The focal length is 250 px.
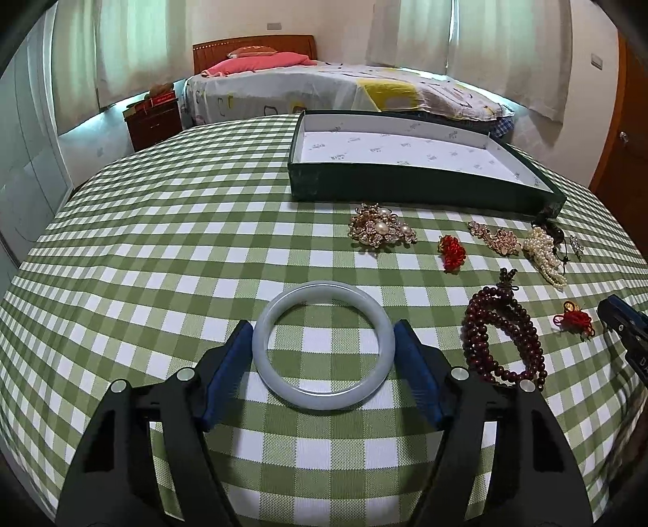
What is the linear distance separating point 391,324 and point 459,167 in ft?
0.857

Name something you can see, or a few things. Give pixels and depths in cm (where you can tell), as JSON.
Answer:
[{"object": "pale bangle", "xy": [322, 345]}, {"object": "gold brooch", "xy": [380, 231], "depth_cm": 16.6}, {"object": "red knot", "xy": [572, 322]}, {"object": "worktop", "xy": [161, 251], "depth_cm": 16.7}, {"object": "red tassel", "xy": [452, 251], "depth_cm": 15.3}, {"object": "dark green box", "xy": [405, 187], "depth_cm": 20.0}]

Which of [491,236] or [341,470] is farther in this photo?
[491,236]

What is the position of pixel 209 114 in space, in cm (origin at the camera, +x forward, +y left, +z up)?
(126.7, 72.9, 93.4)

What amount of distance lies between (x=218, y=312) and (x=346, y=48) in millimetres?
2759

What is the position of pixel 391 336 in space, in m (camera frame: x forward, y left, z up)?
(0.118, -0.034, -0.037)

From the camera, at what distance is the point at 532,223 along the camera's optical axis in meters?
0.201

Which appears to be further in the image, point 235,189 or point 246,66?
point 246,66

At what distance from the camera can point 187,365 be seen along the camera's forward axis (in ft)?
0.357

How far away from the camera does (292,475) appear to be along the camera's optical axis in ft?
0.247

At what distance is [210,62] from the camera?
1543 mm

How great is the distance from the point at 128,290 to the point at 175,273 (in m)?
0.042

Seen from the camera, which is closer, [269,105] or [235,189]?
[235,189]

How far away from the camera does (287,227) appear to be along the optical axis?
0.606 ft

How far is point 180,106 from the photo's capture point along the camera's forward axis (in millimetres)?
1662

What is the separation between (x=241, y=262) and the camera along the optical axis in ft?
0.525

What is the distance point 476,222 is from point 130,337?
0.285 m

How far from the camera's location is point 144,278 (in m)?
0.148
